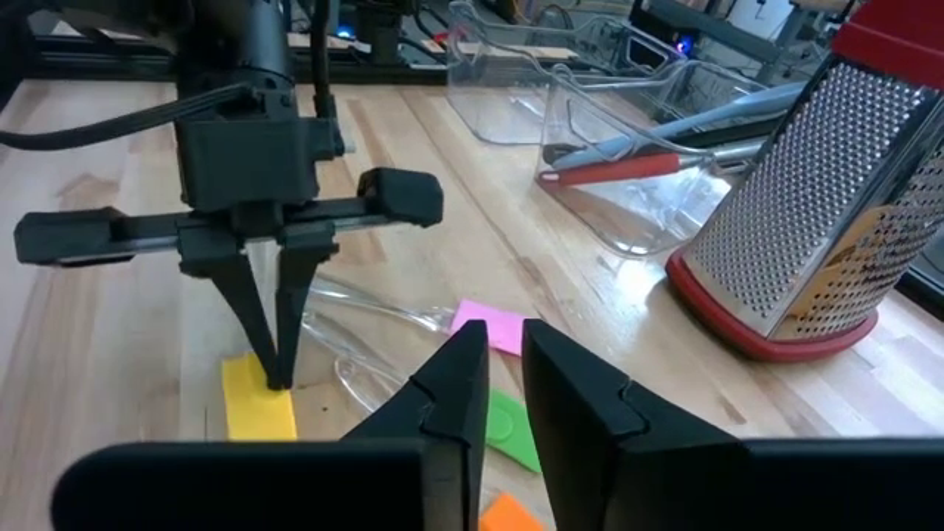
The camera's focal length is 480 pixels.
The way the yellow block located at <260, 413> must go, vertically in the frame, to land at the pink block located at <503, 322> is up.
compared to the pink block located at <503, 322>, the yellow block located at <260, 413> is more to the left in this shot.
